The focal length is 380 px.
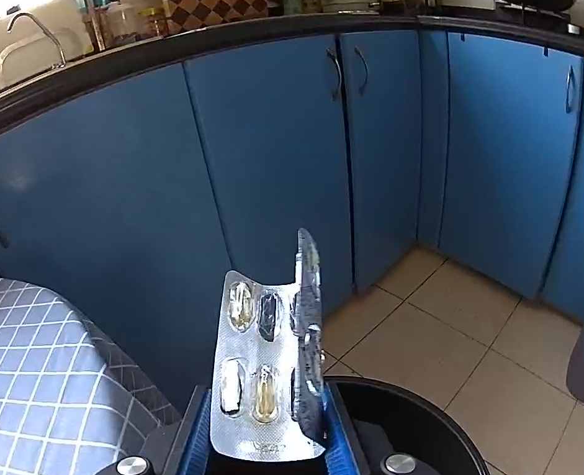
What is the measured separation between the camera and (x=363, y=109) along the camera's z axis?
0.844 metres

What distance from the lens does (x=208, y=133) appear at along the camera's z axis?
60.5cm

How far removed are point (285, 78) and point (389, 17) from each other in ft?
1.302

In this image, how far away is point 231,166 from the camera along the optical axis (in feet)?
2.160

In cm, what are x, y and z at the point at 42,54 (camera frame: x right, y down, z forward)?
(-57.3, -46.7, 69.6)

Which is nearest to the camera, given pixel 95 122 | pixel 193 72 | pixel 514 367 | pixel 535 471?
pixel 95 122

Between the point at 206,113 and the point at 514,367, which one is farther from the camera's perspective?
the point at 514,367

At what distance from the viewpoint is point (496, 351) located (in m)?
0.900

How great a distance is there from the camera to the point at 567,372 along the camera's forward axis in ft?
2.572

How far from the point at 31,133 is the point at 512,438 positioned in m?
1.070

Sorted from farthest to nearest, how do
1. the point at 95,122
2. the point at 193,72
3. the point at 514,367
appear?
1. the point at 514,367
2. the point at 193,72
3. the point at 95,122

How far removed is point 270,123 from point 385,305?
0.656 meters

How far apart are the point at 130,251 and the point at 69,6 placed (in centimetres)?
71.0

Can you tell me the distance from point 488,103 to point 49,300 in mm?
1024

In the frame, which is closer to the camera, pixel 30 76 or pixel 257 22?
pixel 257 22

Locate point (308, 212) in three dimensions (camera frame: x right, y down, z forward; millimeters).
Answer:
(37, -56, 842)

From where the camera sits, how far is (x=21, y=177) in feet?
1.349

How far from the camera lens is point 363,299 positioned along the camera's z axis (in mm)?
1125

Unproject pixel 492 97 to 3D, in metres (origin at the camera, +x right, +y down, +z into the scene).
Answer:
(0.520, -0.382, 0.853)

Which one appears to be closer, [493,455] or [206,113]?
[206,113]

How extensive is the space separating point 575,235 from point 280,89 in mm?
827

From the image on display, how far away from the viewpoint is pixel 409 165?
1.074 meters

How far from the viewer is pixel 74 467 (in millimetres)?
153
